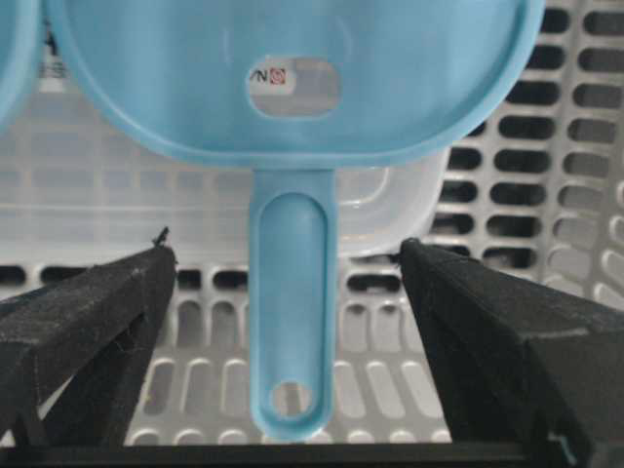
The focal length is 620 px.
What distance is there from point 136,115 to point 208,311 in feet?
0.406

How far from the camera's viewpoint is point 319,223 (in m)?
0.171

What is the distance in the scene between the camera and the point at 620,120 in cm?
23.7

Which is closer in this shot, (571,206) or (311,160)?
(311,160)

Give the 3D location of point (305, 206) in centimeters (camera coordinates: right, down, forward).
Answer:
(0.1, -0.6, 16.9)

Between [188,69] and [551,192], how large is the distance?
0.550 feet

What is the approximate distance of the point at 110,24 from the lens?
0.158 metres

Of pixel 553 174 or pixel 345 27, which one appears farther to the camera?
pixel 553 174

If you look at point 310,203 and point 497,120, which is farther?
point 497,120

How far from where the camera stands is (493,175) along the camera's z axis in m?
0.256

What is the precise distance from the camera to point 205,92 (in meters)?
0.163

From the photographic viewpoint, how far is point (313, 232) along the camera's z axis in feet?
0.561

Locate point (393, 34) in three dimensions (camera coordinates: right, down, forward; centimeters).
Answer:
(2.4, -5.1, 16.0)

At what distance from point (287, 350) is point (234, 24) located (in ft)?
0.298

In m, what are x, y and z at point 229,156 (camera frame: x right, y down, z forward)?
(-0.019, -0.020, 0.165)

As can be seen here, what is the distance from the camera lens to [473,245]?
262 mm

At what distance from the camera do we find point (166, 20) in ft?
0.524

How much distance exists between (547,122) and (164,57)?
165 millimetres

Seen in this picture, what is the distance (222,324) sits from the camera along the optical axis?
0.880 ft

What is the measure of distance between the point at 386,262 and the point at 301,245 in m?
0.101

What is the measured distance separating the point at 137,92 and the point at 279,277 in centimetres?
6.2
